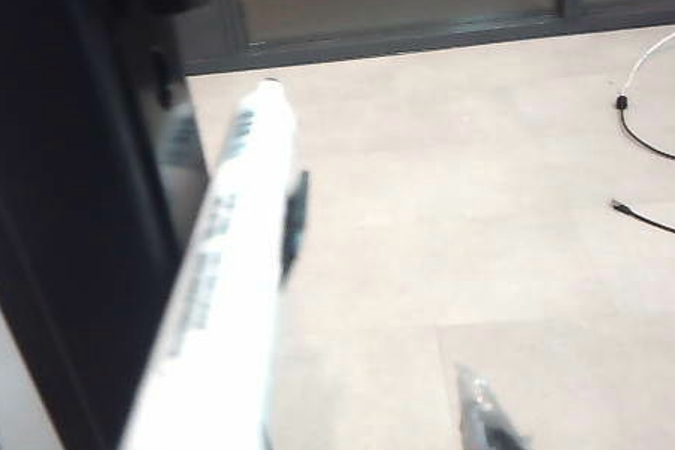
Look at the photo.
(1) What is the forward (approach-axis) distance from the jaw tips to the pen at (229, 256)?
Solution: Approx. 9 mm.
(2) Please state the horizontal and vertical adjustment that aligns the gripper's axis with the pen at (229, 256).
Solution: Right by 1 mm, up by 21 mm.
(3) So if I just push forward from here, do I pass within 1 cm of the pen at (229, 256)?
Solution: Nope
